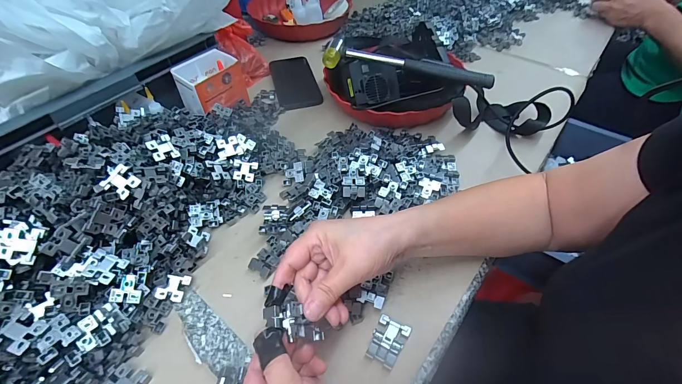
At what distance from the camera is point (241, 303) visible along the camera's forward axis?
1.142 feet

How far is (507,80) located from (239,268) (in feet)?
2.08

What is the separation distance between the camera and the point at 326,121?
571mm

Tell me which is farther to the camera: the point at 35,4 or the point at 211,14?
the point at 211,14

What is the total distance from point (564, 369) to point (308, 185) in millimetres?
346

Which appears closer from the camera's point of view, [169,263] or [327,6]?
[169,263]

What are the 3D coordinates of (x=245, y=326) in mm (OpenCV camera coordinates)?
(-99, 139, 334)

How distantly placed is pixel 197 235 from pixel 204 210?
0.116 feet

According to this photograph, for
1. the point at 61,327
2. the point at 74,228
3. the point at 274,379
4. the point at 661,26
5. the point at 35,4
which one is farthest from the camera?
the point at 661,26

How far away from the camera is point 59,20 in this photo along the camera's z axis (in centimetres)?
36.2

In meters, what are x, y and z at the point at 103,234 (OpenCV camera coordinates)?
(-0.244, 0.043, 0.331)

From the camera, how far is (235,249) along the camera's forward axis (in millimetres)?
389

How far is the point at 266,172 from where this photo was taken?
462 millimetres

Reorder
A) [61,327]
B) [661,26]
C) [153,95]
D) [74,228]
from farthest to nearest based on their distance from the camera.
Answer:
1. [661,26]
2. [153,95]
3. [74,228]
4. [61,327]

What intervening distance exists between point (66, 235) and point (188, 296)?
0.422 feet

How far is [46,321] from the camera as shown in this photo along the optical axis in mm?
281

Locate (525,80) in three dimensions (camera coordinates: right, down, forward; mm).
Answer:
(380, -229, 660)

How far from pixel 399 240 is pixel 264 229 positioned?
0.18 metres

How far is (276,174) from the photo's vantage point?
468 millimetres

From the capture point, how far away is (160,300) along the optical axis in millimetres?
342

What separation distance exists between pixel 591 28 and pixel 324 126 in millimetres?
753

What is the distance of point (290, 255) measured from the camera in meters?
0.28
